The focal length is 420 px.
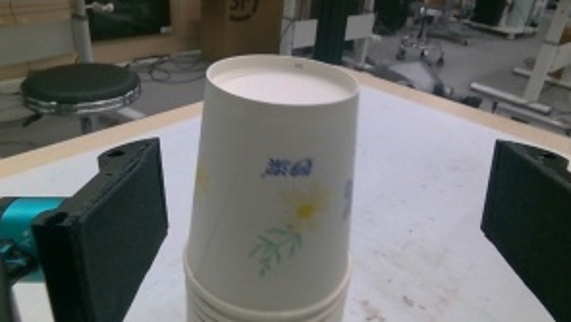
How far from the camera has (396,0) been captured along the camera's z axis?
3.931 metres

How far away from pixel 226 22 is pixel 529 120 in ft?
5.951

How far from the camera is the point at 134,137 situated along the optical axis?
47.6 centimetres

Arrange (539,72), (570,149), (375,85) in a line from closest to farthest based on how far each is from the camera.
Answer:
(570,149) → (375,85) → (539,72)

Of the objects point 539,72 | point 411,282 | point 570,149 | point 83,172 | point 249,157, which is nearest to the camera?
point 249,157

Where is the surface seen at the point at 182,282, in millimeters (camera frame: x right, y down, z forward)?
(-73, 86, 296)

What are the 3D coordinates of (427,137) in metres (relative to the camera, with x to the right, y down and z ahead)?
(0.184, -0.030, 0.543)

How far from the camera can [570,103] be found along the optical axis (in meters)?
2.670

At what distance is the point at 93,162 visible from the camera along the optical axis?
0.421 m

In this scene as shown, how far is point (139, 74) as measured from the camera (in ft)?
8.131

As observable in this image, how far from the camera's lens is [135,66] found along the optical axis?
2591 mm

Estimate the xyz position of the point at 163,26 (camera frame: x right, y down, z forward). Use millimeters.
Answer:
(-813, -897, 2772)

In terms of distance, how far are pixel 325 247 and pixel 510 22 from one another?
5.325 meters

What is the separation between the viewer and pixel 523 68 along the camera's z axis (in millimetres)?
3324

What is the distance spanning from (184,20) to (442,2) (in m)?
3.140

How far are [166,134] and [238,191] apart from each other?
0.375 meters

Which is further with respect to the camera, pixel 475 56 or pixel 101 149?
pixel 475 56

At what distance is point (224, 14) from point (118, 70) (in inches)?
54.62

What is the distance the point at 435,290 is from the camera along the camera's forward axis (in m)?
0.309

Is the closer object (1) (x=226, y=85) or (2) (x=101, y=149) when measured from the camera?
(1) (x=226, y=85)

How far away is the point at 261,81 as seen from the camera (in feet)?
0.486

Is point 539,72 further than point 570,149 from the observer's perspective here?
Yes

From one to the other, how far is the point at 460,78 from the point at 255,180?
3.124m
